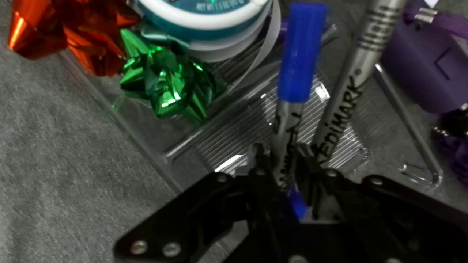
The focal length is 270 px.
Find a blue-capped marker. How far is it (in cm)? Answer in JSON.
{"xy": [308, 14], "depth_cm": 10.9}
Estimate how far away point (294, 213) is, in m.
0.092
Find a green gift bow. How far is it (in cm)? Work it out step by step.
Pixel: (168, 79)
Opposite edges: (124, 47), (208, 105)
Span in the image = √((208 - 124)² + (105 - 47)²) = 102 px
Actual span ≈ 5.2 cm
Distance = focal length · actual span / span in the image = 270 · 5.2 / 102 = 13.8 cm
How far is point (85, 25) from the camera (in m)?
0.119
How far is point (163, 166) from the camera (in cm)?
20.1
